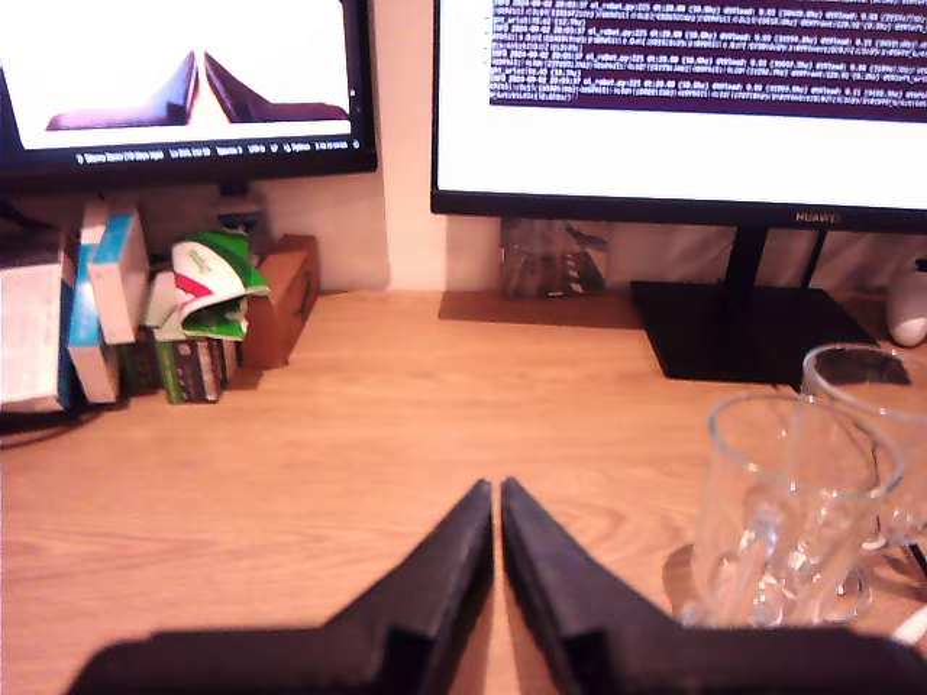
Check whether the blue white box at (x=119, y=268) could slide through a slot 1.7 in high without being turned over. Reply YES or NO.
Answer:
NO
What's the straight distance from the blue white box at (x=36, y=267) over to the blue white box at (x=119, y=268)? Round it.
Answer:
It comes to 4 in.
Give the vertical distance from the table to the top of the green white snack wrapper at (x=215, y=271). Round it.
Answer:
Its top is 3 in up.
